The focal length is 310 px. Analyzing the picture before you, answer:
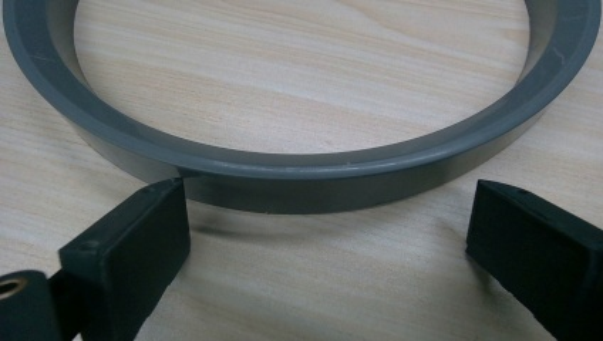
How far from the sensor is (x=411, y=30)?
14.6 cm

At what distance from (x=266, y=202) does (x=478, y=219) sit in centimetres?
5.8

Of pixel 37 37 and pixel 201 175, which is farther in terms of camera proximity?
pixel 37 37

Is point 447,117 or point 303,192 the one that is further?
point 447,117

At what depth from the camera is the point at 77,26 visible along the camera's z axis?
146mm

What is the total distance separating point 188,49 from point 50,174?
7.5 centimetres

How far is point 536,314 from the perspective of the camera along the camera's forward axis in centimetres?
6.7

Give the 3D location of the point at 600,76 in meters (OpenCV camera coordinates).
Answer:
(0.130, -0.041, 0.133)

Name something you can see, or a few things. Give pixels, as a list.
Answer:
- ring [320, 176]

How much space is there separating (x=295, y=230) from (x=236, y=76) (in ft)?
0.24

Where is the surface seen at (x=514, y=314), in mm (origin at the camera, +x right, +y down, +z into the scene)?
(64, 43, 92)

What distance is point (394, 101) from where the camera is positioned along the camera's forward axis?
12.6 cm

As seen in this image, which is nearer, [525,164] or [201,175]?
[201,175]

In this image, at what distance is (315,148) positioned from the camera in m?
0.12

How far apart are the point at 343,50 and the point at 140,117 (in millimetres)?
91

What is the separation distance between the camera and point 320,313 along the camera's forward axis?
0.300 ft

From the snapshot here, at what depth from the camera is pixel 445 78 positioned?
132 mm

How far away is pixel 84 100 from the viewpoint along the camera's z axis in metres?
0.09
